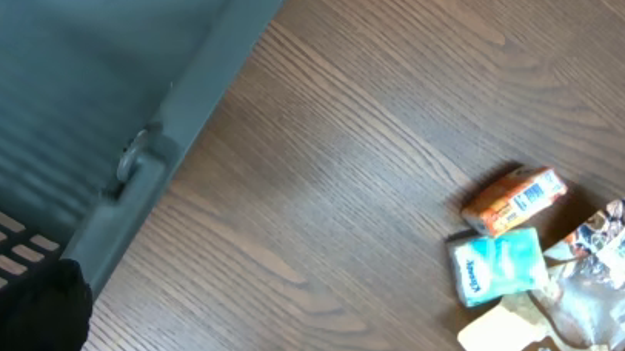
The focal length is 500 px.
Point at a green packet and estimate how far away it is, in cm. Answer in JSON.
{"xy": [497, 264], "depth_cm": 42.5}
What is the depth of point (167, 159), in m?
0.17
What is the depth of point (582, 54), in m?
0.47
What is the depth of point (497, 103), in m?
0.46
